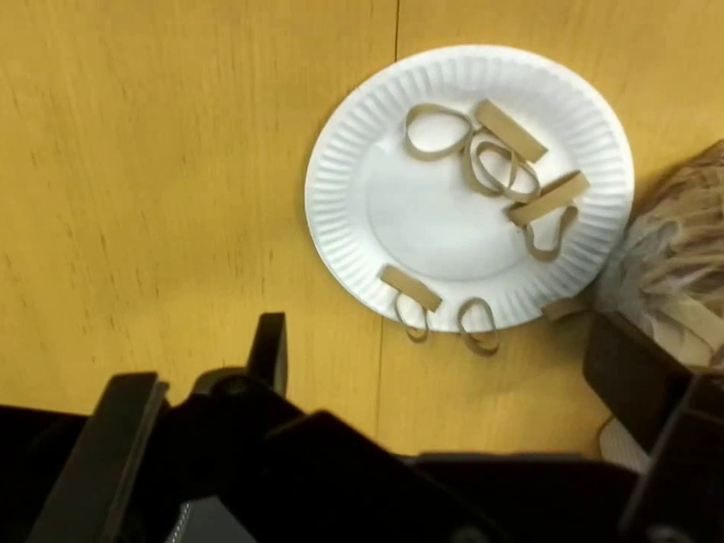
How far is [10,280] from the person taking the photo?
52.2 centimetres

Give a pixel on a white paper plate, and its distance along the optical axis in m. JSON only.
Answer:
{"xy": [439, 219], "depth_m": 0.426}

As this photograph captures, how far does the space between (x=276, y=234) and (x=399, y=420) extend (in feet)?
0.768

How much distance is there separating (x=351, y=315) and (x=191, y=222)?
159 mm

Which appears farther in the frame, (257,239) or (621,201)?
(257,239)

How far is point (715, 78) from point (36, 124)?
1.565 ft

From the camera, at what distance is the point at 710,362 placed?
261 mm

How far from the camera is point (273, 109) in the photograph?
39.5 centimetres

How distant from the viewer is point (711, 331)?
10.43 inches

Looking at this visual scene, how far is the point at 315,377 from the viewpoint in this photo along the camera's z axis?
0.541 metres

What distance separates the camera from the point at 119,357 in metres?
0.563

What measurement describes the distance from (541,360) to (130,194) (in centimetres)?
37.9

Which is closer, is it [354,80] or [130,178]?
[354,80]

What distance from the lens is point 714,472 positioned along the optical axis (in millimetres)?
86

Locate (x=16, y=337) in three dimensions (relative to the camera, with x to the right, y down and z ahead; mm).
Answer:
(-363, 69, 566)

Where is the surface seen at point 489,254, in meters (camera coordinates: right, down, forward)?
(0.099, -0.013, 0.436)

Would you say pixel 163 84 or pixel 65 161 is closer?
pixel 163 84

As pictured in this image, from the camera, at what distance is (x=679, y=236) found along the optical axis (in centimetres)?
31.8
